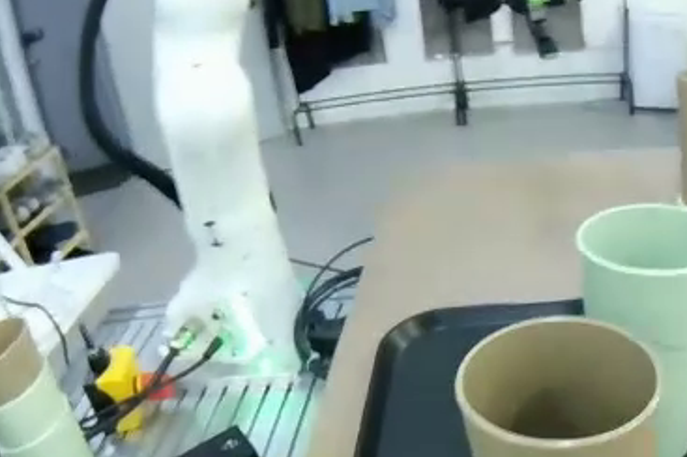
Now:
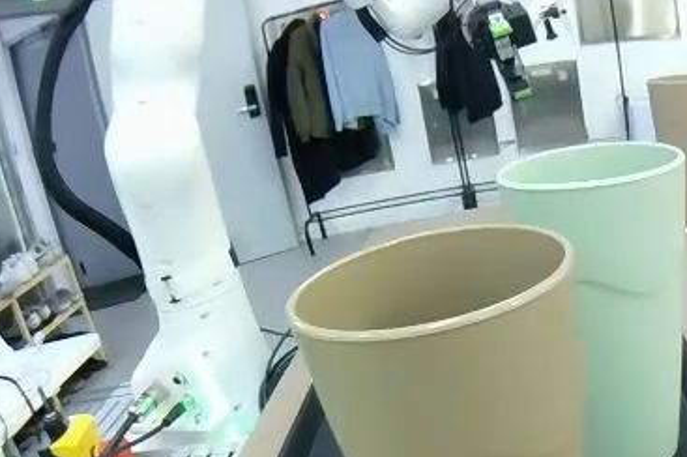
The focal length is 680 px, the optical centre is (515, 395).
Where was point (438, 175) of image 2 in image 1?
[431, 71]
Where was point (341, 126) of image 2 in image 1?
[336, 20]
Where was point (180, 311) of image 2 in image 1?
[221, 253]
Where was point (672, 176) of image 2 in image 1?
out of view
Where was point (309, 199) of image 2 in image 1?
[299, 89]
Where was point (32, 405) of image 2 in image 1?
[61, 330]
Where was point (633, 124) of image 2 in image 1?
[633, 38]
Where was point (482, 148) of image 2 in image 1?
[476, 47]
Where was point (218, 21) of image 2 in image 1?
out of view
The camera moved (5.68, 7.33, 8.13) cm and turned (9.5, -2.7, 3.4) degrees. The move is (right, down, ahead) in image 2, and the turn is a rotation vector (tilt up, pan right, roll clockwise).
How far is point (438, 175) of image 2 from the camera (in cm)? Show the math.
Same point in image 1: (431, 71)
Lens distortion: too large to triangulate
Depth: about 399.0 cm
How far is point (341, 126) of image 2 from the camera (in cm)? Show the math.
Same point in image 1: (336, 20)
Lens distortion: too large to triangulate
Depth: about 355.2 cm
